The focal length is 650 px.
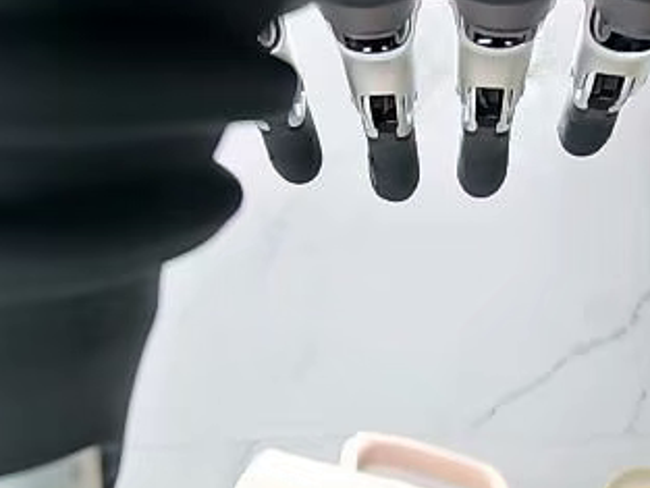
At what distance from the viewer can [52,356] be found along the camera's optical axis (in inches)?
2.56

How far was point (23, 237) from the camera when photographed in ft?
0.181

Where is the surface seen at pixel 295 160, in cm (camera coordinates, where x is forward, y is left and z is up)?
(16.6, 0.7, 2.0)

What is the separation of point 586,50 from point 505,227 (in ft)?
2.573

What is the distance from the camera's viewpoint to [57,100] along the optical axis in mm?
52

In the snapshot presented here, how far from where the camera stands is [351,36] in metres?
0.113

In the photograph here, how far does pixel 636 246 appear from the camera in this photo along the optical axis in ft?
2.709

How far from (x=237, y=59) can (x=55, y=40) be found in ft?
0.053

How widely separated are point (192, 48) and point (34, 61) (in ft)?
0.041

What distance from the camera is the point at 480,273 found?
0.912m

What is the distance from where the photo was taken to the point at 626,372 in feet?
2.893

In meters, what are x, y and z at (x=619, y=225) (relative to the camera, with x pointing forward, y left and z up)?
(0.825, -0.395, 0.025)

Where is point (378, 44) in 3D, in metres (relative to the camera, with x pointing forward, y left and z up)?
(0.117, -0.010, 0.035)

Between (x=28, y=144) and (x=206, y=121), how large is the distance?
15 millimetres

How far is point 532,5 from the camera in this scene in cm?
10.1

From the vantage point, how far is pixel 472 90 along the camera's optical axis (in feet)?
0.474
